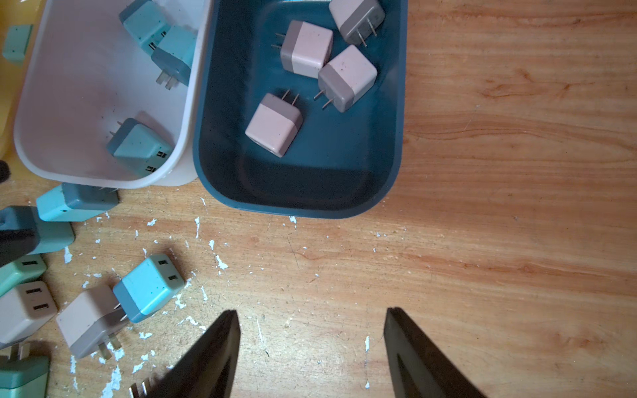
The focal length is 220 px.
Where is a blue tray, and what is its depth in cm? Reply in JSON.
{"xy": [310, 179], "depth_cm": 23.4}
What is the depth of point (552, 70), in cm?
23.4
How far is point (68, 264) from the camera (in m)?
0.246
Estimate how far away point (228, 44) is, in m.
0.215
